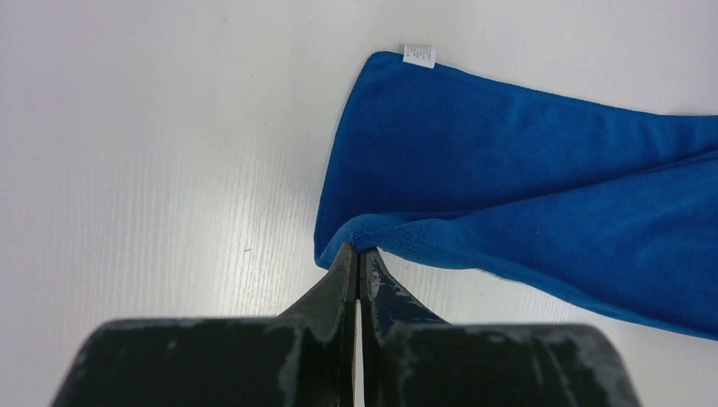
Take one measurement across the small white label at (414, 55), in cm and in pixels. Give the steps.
Physical size ~ 2.4 cm
Edge pixels: (404, 54), (434, 57)
Size in the image = sqrt((434 - 404)**2 + (57 - 54)**2) = 30 px
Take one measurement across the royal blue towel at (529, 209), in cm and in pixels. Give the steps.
Physical size ~ 15.6 cm
Edge pixels: (517, 280), (550, 94)
Size in the image = sqrt((550 - 517)**2 + (280 - 94)**2) = 189 px
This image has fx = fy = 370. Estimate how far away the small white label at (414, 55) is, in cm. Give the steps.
Depth = focal length * physical size / size in the image = 370 * 2.4 / 30 = 29.6 cm
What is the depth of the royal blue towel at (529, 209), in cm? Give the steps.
Depth = focal length * physical size / size in the image = 370 * 15.6 / 189 = 30.5 cm
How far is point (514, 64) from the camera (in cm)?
29.3
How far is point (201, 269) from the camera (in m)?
0.28
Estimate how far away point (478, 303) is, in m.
0.30
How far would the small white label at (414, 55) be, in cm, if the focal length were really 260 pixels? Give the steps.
Depth = focal length * physical size / size in the image = 260 * 2.4 / 30 = 20.8 cm
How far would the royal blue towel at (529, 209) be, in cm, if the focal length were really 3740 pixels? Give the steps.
Depth = focal length * physical size / size in the image = 3740 * 15.6 / 189 = 308.7 cm
